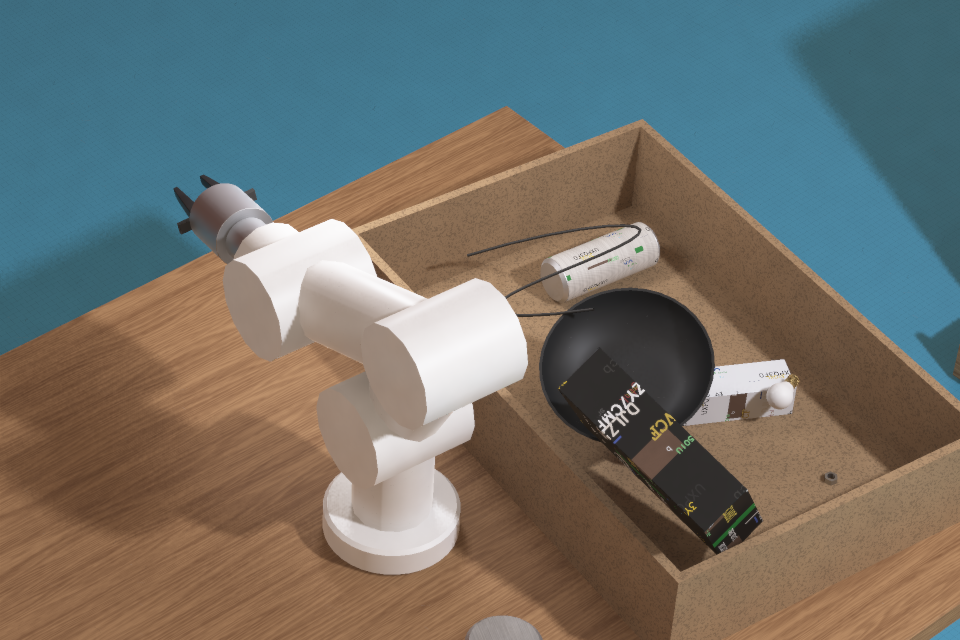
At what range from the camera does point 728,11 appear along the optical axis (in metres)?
4.484

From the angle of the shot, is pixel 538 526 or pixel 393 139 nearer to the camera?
pixel 538 526

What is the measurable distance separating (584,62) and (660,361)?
163.8cm

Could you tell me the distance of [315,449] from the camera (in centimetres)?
279.1

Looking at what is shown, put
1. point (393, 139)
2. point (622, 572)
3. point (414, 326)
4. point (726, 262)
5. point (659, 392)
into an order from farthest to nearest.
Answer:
point (393, 139)
point (726, 262)
point (659, 392)
point (622, 572)
point (414, 326)

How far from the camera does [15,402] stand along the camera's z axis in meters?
2.821

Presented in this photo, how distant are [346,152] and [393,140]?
80mm

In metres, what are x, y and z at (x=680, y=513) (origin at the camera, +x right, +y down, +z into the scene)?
(0.194, 0.187, 2.570)

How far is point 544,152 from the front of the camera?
3.189 meters

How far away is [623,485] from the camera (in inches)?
109.03

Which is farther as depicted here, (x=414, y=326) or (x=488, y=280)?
(x=488, y=280)

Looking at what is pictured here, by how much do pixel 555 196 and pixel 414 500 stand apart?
1.718 ft

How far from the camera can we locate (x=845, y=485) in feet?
9.140

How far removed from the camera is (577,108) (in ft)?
13.978

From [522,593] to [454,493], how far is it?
5.06 inches

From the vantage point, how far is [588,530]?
2629 mm

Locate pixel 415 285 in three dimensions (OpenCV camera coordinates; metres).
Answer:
(-0.072, -0.039, 2.976)
